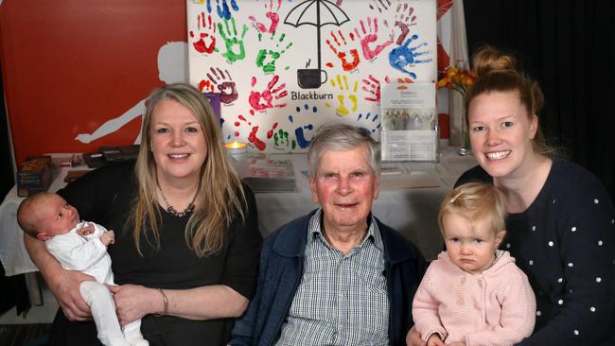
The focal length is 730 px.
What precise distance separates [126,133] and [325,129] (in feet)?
5.05

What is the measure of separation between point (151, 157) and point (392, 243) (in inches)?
30.4

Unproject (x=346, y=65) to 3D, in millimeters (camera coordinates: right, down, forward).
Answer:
(173, -473, 3207)

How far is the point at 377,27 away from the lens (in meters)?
3.20

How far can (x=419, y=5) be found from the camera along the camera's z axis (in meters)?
3.20

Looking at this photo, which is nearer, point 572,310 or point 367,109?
point 572,310

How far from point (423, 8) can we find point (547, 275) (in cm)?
162

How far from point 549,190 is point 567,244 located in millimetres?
153

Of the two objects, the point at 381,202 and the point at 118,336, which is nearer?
the point at 118,336

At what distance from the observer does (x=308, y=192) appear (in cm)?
271

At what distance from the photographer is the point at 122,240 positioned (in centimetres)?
216

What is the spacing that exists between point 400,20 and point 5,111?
176 cm

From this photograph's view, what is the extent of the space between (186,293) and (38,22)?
168 centimetres

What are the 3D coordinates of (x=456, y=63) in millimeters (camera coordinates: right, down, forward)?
(669, -491, 3273)

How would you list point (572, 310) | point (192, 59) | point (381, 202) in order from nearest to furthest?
point (572, 310)
point (381, 202)
point (192, 59)

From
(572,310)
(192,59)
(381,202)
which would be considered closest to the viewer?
(572,310)

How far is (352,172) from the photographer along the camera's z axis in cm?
200

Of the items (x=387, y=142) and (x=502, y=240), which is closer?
(x=502, y=240)

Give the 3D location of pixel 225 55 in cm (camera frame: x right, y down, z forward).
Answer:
(-36, -51, 317)

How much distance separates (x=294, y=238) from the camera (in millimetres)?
2098

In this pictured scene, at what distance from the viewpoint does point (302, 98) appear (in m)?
3.21

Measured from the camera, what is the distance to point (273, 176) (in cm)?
282

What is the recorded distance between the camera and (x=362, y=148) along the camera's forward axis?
2.01 meters
